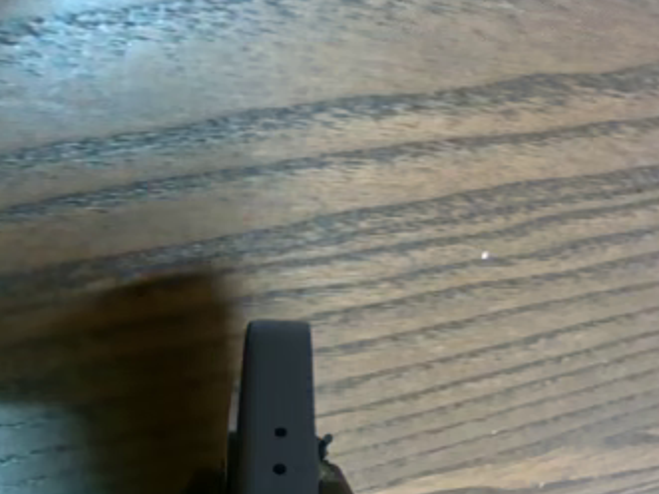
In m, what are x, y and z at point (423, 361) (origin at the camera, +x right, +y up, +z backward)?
(0.017, -0.021, -0.123)

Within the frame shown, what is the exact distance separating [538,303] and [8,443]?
100mm

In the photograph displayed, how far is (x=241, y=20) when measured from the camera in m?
0.076

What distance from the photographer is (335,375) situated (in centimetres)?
11.2

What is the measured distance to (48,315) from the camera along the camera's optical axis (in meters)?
0.079

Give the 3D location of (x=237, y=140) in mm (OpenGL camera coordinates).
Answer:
(-12, 14, -83)

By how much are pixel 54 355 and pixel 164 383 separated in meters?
0.018

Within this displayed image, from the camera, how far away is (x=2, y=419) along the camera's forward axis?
0.082 meters

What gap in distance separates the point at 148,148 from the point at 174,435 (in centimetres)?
4.7

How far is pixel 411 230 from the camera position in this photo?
0.347 feet

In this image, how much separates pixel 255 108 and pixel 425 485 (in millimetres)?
98

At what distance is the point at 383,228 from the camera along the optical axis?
10.3cm

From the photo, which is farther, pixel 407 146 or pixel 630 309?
pixel 630 309

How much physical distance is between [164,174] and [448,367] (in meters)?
0.073

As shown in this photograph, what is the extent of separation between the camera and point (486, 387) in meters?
0.138

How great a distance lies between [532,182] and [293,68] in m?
0.052

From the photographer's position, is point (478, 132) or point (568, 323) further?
point (568, 323)

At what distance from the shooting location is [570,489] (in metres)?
0.182

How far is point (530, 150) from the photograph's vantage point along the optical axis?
112 mm

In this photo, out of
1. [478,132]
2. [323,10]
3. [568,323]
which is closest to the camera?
[323,10]

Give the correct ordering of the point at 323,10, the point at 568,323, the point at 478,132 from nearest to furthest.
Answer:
the point at 323,10 → the point at 478,132 → the point at 568,323

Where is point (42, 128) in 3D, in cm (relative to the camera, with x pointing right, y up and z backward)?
(-3.2, 1.3, -6.9)
